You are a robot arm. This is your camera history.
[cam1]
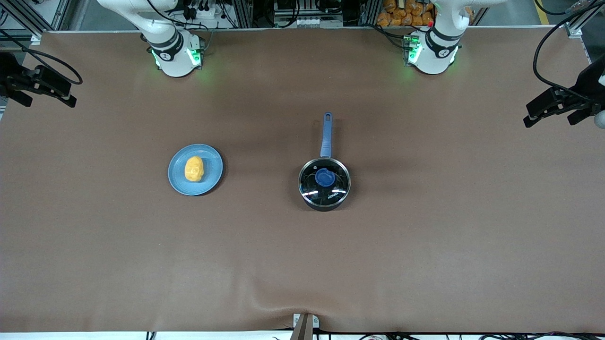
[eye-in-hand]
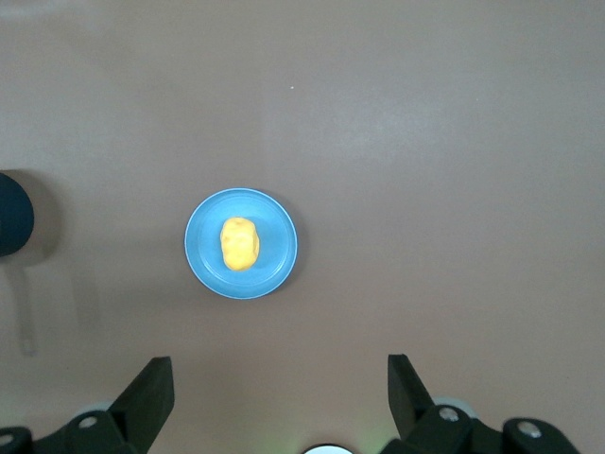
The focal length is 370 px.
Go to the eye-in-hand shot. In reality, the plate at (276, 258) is eight inches wide.
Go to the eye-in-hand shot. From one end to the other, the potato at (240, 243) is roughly four inches.
